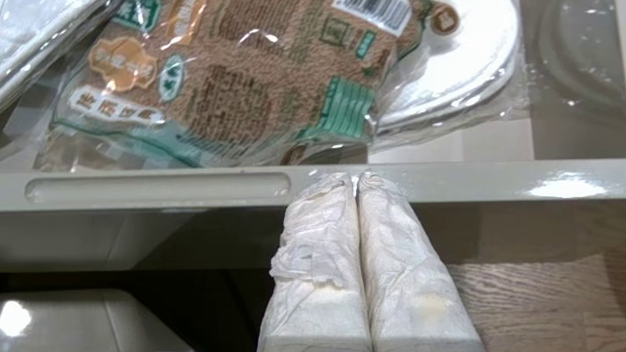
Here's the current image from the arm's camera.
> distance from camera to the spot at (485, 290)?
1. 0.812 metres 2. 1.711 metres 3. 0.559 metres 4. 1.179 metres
1. 0.812 metres
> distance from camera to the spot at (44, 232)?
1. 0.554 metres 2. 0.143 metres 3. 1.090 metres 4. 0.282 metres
4. 0.282 metres
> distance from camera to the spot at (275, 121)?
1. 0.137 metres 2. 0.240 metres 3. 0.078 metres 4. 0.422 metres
4. 0.422 metres
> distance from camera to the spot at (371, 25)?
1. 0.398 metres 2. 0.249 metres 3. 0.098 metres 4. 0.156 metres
1. 0.398 metres
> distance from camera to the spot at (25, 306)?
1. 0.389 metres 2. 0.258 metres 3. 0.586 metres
3. 0.586 metres
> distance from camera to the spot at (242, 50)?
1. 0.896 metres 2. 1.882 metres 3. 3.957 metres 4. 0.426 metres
4. 0.426 metres
